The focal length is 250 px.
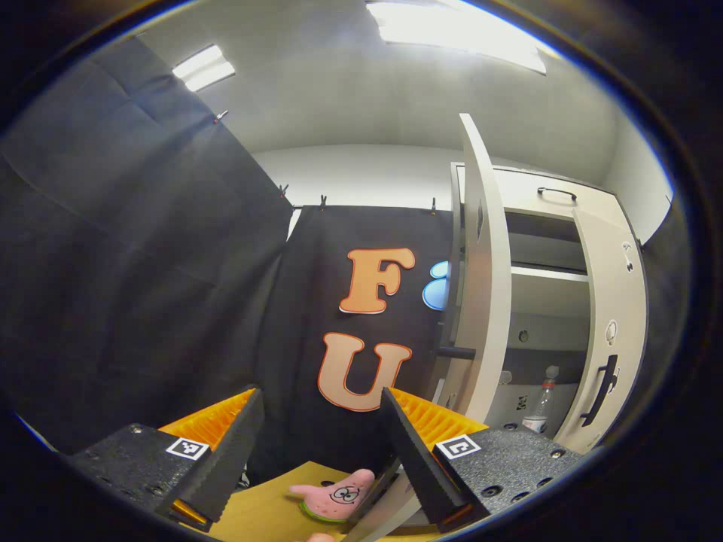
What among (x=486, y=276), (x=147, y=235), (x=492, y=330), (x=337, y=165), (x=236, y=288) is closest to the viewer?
(x=492, y=330)

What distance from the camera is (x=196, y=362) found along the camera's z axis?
1.715 ft

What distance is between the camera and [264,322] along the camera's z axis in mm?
858

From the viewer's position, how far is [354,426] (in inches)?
28.60

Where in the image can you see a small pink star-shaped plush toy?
[332, 494]

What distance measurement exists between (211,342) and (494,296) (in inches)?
28.77

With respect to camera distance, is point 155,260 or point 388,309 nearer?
point 155,260

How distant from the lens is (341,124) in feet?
5.494

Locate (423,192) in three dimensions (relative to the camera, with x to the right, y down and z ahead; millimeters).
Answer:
(406, -557, 1416)

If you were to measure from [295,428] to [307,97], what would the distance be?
7.710 feet

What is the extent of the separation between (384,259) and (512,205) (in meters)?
0.593

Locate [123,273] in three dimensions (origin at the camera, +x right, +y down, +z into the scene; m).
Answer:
(-0.508, 0.004, 0.329)

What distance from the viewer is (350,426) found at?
2.390ft

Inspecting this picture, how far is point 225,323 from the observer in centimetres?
65.7

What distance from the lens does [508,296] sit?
144mm

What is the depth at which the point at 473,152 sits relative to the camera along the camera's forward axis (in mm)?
233

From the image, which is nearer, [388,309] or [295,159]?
[388,309]

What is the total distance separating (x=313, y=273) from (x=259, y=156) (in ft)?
5.848

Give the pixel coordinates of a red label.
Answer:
[535, 424]
